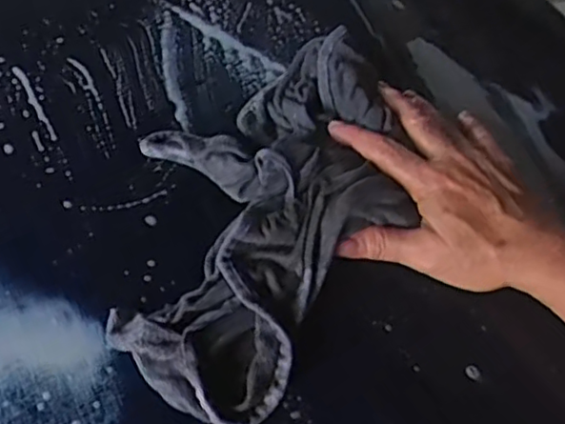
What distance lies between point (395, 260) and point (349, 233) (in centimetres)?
3.7

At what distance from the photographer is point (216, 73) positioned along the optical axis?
21.03 inches

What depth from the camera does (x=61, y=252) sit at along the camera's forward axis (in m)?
0.42

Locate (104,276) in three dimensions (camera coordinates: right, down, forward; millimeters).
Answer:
(-114, 41, 413)

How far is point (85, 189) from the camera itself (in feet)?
1.49

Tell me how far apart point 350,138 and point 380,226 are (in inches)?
3.12

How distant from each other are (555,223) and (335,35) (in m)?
0.22

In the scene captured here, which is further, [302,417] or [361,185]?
[361,185]

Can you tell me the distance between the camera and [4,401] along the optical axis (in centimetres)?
36.5

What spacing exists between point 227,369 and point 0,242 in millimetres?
177

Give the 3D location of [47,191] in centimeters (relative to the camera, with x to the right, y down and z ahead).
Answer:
(-16.4, -1.5, 45.2)

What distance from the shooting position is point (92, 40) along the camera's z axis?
1.810ft

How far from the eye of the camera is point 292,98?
19.50 inches

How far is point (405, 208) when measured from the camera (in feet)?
1.42

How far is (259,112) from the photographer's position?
49.6cm

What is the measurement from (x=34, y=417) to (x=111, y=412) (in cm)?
4.2

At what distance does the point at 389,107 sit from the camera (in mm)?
486

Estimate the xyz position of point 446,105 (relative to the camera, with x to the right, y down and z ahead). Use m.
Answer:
(0.138, -0.090, 0.542)

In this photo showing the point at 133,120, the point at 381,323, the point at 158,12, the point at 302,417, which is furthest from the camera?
the point at 158,12

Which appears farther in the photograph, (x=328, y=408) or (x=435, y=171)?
(x=435, y=171)

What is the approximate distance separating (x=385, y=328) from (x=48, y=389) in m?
0.20

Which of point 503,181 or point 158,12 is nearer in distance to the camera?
point 503,181

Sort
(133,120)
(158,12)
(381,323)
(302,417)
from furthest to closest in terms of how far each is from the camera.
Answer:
(158,12), (133,120), (381,323), (302,417)
